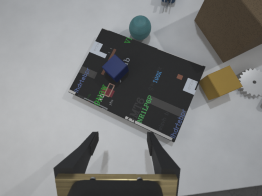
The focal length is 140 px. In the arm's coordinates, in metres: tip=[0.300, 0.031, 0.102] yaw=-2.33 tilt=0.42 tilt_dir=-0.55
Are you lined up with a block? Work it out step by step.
Block: at (115, 68)
Spot straight below the gripper: (128, 131)
Error right in the picture ≈ -0.018 m
Error up in the picture ≈ 0.105 m
Picture right, in the arm's axes = (cos(yaw), sin(yaw)) = (cos(-2.33), sin(-2.33)) = (-0.688, -0.725)
Picture up, in the arm's axes = (-sin(yaw), cos(yaw)) = (0.725, -0.688)
Move = error right * picture right + error up * picture up = -0.018 * (-0.688, -0.725) + 0.105 * (0.725, -0.688) = (0.089, -0.059) m
Goal = tip + move = (0.300, 0.031) + (0.089, -0.059) = (0.389, -0.028) m
Length of the move = sqrt(0.089^2 + (-0.059)^2) = 0.107 m
Lined up (within 0.02 m)? 0.107 >= 0.02, so no
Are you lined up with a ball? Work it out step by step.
Ball: at (140, 27)
Spot straight below the gripper: (128, 131)
Error right in the picture ≈ 0.023 m
Error up in the picture ≈ 0.184 m
Picture right, in the arm's axes = (cos(yaw), sin(yaw)) = (cos(-2.33), sin(-2.33)) = (-0.688, -0.725)
Picture up, in the arm's axes = (-sin(yaw), cos(yaw)) = (0.725, -0.688)
Move = error right * picture right + error up * picture up = 0.023 * (-0.688, -0.725) + 0.184 * (0.725, -0.688) = (0.118, -0.143) m
Goal = tip + move = (0.300, 0.031) + (0.118, -0.143) = (0.418, -0.112) m
Length of the move = sqrt(0.118^2 + (-0.143)^2) = 0.185 m
Lined up (within 0.02 m)? 0.185 >= 0.02, so no
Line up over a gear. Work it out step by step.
Gear: at (251, 82)
Spot straight below the gripper: (128, 131)
Error right in the picture ≈ 0.216 m
Error up in the picture ≈ 0.088 m
Picture right, in the arm's axes = (cos(yaw), sin(yaw)) = (cos(-2.33), sin(-2.33)) = (-0.688, -0.725)
Picture up, in the arm's axes = (-sin(yaw), cos(yaw)) = (0.725, -0.688)
Move = error right * picture right + error up * picture up = 0.216 * (-0.688, -0.725) + 0.088 * (0.725, -0.688) = (-0.085, -0.217) m
Goal = tip + move = (0.300, 0.031) + (-0.085, -0.217) = (0.215, -0.186) m
Length of the move = sqrt((-0.085)^2 + (-0.217)^2) = 0.233 m
Lined up already (within 0.02 m)? 0.233 >= 0.02, so no
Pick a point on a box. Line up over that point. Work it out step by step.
Box: at (231, 25)
Spot straight below the gripper: (128, 131)
Error right in the picture ≈ 0.161 m
Error up in the picture ≈ 0.163 m
Picture right, in the arm's axes = (cos(yaw), sin(yaw)) = (cos(-2.33), sin(-2.33)) = (-0.688, -0.725)
Picture up, in the arm's axes = (-sin(yaw), cos(yaw)) = (0.725, -0.688)
Move = error right * picture right + error up * picture up = 0.161 * (-0.688, -0.725) + 0.163 * (0.725, -0.688) = (0.007, -0.229) m
Goal = tip + move = (0.300, 0.031) + (0.007, -0.229) = (0.307, -0.198) m
Length of the move = sqrt(0.007^2 + (-0.229)^2) = 0.229 m
Lined up already (within 0.02 m)? 0.229 >= 0.02, so no
